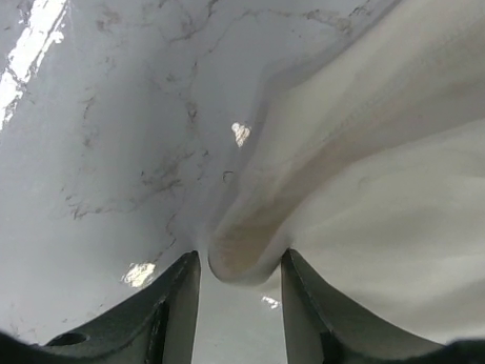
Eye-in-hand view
The Euclidean distance from the gripper fingertips to the white cloth at pixel (438, 224) is 0.090 m.
